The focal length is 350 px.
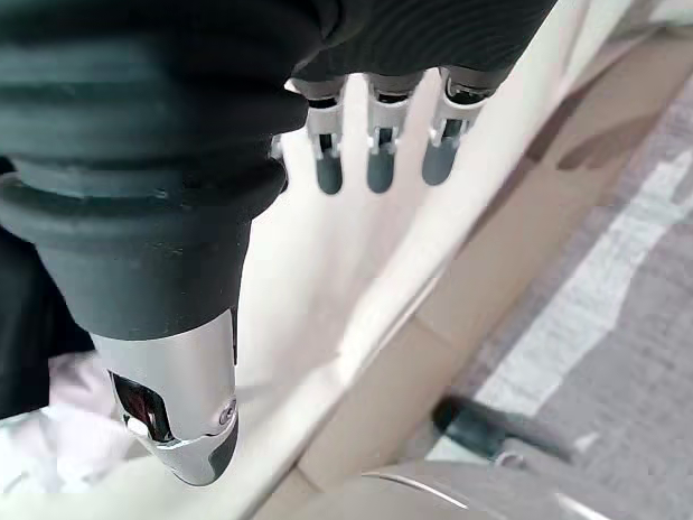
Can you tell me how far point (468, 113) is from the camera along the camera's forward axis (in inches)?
5.87

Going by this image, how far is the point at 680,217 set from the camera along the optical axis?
627mm

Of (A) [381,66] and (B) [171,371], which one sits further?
(A) [381,66]

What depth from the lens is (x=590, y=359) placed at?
0.584 metres

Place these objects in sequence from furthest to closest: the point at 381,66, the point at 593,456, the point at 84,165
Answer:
the point at 593,456 > the point at 381,66 > the point at 84,165

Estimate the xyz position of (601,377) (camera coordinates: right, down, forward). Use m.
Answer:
(0.408, 0.189, 0.583)

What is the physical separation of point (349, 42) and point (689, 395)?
0.775 metres

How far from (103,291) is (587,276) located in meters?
0.690

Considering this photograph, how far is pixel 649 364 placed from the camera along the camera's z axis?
0.592 meters

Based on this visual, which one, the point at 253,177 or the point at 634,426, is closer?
the point at 253,177

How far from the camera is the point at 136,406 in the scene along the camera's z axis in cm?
6.7

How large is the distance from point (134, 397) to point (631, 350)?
29.24 inches

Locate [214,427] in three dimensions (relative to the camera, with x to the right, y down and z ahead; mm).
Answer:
(-29, 36, 74)

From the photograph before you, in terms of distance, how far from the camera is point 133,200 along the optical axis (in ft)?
0.158

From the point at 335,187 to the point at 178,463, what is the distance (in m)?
0.142

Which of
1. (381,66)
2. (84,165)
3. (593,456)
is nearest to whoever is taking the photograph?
(84,165)

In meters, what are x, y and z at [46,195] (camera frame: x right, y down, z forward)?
(-0.042, -0.009, 0.048)

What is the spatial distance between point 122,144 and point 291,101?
0.032 m

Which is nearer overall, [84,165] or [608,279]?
[84,165]

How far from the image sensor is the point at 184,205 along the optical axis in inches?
1.95

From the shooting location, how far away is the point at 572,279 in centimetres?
58.2

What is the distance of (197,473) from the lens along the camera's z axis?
0.263 feet
